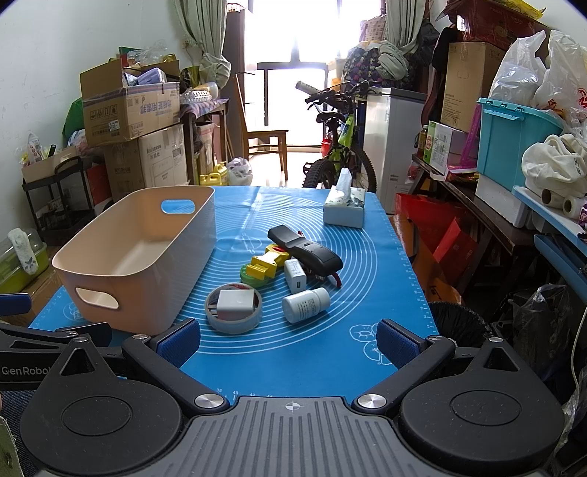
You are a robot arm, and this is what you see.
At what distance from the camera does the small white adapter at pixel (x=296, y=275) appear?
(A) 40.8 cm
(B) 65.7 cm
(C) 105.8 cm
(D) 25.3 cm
A

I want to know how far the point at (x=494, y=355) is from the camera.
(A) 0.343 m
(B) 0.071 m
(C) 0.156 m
B

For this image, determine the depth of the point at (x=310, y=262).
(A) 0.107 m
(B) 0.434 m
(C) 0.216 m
B

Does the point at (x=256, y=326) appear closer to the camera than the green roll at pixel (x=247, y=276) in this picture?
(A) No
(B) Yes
B

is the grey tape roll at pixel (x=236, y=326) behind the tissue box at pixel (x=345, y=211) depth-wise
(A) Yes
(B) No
B

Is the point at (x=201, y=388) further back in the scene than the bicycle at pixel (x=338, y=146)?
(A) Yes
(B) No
B

